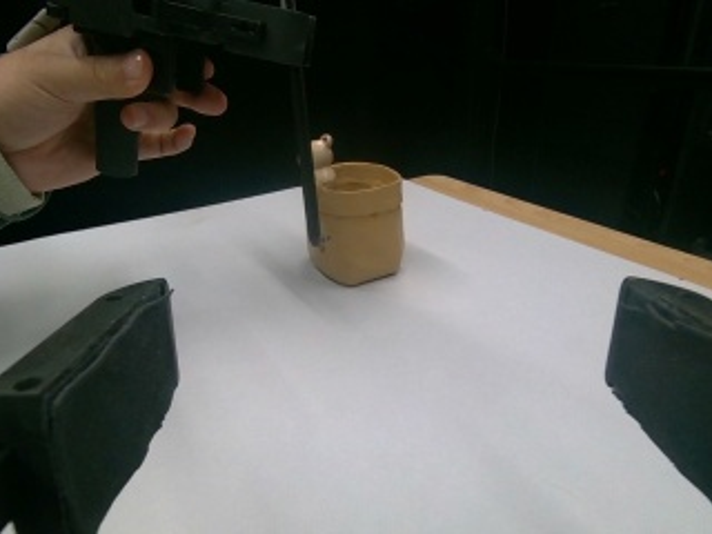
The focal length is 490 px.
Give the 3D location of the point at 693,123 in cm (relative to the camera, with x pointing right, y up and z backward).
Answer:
(90.2, 38.5, -130.3)

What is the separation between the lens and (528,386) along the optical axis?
26.8cm

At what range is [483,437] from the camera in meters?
0.23

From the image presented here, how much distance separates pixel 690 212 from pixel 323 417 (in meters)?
1.60

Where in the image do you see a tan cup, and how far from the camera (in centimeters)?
(359, 223), 35.1 centimeters

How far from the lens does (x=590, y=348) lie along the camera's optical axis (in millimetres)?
298

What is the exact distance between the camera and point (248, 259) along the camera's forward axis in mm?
423

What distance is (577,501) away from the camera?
20.3 centimetres

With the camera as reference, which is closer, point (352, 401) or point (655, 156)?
point (352, 401)

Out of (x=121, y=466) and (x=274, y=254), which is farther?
(x=274, y=254)

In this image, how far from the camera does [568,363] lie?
0.28 meters

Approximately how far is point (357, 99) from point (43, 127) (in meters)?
0.93

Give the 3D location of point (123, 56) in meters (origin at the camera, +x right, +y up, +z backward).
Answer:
(-0.117, 0.106, -0.239)

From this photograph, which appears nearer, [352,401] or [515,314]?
[352,401]

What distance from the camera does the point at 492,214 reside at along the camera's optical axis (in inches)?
19.95

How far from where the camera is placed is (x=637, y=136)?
1399 millimetres

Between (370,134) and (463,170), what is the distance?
1.481 feet

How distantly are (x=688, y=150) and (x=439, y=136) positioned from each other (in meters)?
0.68
